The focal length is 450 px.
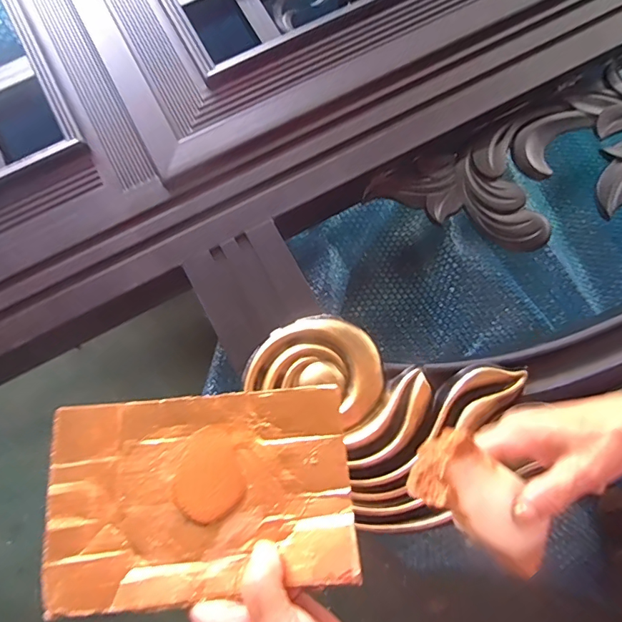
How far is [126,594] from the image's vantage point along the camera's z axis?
0.244 meters

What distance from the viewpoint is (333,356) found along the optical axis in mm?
409

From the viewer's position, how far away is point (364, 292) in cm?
76.8

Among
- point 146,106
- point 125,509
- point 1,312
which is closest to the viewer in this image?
point 125,509

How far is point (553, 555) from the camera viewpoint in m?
0.597

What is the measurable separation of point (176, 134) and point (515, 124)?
1.223ft

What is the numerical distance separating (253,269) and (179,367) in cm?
34.8

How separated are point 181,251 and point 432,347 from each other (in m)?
0.457

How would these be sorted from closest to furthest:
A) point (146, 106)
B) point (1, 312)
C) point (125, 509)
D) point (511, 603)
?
point (125, 509) → point (1, 312) → point (146, 106) → point (511, 603)

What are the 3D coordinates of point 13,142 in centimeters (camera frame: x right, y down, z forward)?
(-33.1, -18.7, 49.6)

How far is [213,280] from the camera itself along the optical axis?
433 mm

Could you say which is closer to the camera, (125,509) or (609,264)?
(125,509)

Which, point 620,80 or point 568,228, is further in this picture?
point 568,228

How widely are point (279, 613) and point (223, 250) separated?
1.031ft

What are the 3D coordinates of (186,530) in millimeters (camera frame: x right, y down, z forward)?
(-73, 128, 261)

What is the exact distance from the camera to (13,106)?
0.503 metres

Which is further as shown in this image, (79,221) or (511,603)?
(511,603)

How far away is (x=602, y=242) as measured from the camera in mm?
805

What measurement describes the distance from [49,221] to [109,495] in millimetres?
306

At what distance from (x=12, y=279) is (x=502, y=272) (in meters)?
0.697

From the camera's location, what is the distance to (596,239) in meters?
0.806

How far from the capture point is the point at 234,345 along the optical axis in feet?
1.383

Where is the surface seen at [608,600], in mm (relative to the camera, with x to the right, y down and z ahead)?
(372, 362, 558)
